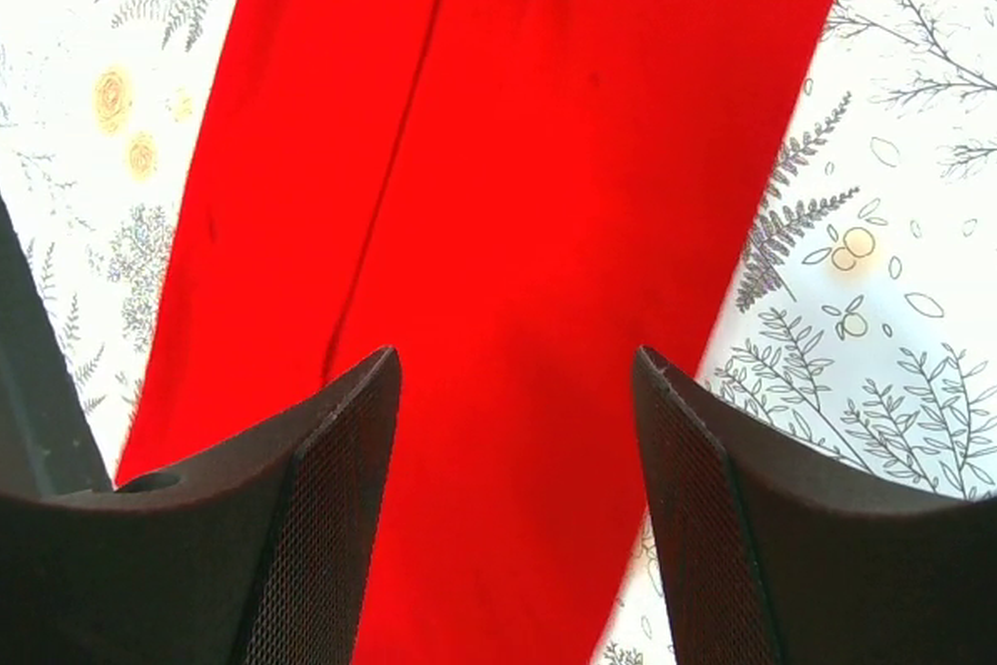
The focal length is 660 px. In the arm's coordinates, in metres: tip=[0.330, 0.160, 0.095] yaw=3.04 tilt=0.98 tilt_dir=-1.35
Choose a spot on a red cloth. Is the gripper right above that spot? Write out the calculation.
Red cloth: pixel (506, 87)
Spot straight below the gripper: (616, 343)
Gap right in the image ≈ -0.040 m
Gap up in the image ≈ 0.091 m
Image right, in the arm's axes = (cos(yaw), sin(yaw)) = (cos(3.04), sin(3.04)) = (-0.995, 0.101)
Image up, in the arm's axes = (-sin(yaw), cos(yaw)) = (-0.101, -0.995)
Move = gap right * image right + gap up * image up = -0.040 * (-0.995, 0.101) + 0.091 * (-0.101, -0.995) = (0.031, -0.095) m
Target = tip + move = (0.330, 0.160) + (0.031, -0.095) = (0.361, 0.065) m
Distance to move = sqrt(0.031^2 + (-0.095)^2) = 0.100 m
Lined up (within 0.02 m)? 0.100 >= 0.02, so no
